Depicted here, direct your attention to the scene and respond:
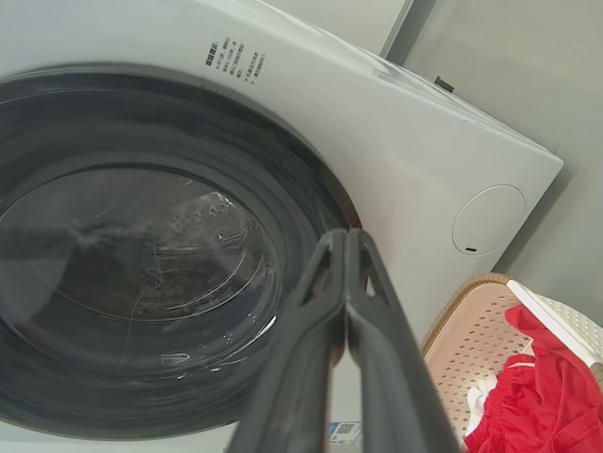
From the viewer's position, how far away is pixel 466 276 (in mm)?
566

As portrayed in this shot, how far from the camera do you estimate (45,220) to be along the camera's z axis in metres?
0.469

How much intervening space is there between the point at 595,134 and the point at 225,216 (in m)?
0.480

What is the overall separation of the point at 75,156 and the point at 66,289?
0.196 m

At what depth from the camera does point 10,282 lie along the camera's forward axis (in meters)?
0.491

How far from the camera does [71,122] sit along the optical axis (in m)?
0.387

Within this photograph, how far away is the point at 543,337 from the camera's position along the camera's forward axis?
1.432 ft

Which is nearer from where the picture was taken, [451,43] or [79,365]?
[79,365]

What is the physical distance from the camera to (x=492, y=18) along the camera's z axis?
778 millimetres

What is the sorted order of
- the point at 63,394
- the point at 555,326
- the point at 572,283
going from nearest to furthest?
the point at 555,326
the point at 572,283
the point at 63,394

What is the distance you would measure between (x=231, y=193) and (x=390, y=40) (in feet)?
2.380

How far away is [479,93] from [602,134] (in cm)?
31.6

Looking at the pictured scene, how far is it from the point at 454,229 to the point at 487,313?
11.4 centimetres

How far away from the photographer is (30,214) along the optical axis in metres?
0.454

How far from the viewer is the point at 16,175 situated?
412mm

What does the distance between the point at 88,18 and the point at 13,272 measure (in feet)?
0.916

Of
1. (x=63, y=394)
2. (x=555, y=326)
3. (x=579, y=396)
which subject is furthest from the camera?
(x=63, y=394)

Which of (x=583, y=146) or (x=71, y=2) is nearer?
(x=71, y=2)

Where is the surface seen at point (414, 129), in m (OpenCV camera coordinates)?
(0.125, -0.109, 0.456)

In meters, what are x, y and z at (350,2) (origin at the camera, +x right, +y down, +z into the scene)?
(0.111, -0.501, 0.938)

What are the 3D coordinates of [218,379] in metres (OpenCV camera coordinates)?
(-0.112, 0.210, 0.598)

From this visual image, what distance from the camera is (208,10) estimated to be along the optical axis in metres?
0.384

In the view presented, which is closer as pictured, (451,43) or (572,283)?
(572,283)
